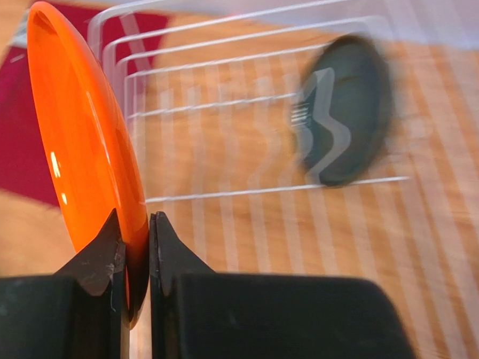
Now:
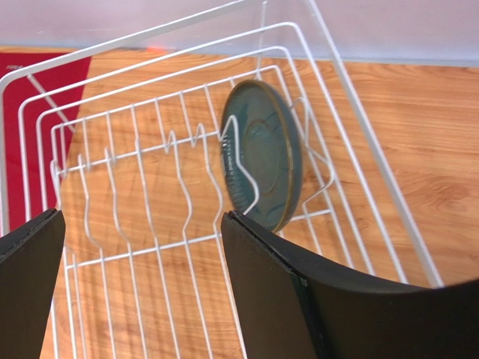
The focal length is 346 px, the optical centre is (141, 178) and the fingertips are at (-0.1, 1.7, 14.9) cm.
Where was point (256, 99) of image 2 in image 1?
[353, 56]
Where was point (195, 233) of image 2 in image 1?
[259, 188]
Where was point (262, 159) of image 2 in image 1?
[347, 117]
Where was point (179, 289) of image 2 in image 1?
[237, 238]
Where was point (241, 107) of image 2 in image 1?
[335, 63]
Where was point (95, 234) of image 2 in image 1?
[159, 178]
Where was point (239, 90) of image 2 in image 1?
[335, 45]
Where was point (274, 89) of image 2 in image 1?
[374, 48]
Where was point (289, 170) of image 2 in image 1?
[378, 128]
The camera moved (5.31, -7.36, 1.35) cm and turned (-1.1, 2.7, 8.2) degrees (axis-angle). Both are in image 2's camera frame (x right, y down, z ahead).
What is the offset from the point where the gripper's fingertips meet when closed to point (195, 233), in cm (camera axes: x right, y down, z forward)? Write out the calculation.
In image 1: (259, 188)
Lens distortion: small
Without the rotation = (259, 188) rotated by (1.1, -2.7, -8.2) degrees = (241, 166)
Shift in y = 166 − 233 = -67 px
Pixels from centre = 166 − 178 = -12 px
Depth = (focal length × move down − pixels from centre × move ahead) ÷ shift = (346 × (-7.36) − (-12) × 1.35) ÷ (-67) = (-2546.56 − (-16.2)) ÷ (-67) = -2530.36 ÷ (-67) = 37.8 cm
Right of the camera = (x − centre x) × depth ÷ focal length = (195 − 141) × 37.8 ÷ 346 = 5.9 cm
Down from the camera = (y − centre y) × depth ÷ focal length = (233 − 178) × 37.8 ÷ 346 = 6.0 cm
From the fingertips = (right, down, depth) − fingertips = (5.9, 6.0, 37.8) − (-0.1, 1.7, 14.9) = (6.0, 4.3, 22.9) cm
Between the fingers? no
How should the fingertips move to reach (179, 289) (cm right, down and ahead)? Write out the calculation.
In image 1: (237, 238)
Lens distortion: small
Without the rotation = (237, 238) rotated by (1.1, -2.7, -8.2) degrees = (226, 218)
Shift in y = 218 − 289 = -71 px
Pixels from centre = 218 − 178 = 40 px
Depth = (focal length × move down − pixels from centre × move ahead) ÷ shift = (346 × (-7.36) − 40 × 1.35) ÷ (-71) = (-2546.56 − 54) ÷ (-71) = -2600.56 ÷ (-71) = 36.6 cm
Right of the camera = (x − centre x) × depth ÷ focal length = (179 − 141) × 36.6 ÷ 346 = 4.0 cm
Down from the camera = (y − centre y) × depth ÷ focal length = (289 − 178) × 36.6 ÷ 346 = 11.7 cm
From the fingertips = (right, down, depth) − fingertips = (4.0, 11.7, 36.6) − (-0.1, 1.7, 14.9) = (4.1, 10.0, 21.7) cm
Between the fingers? no
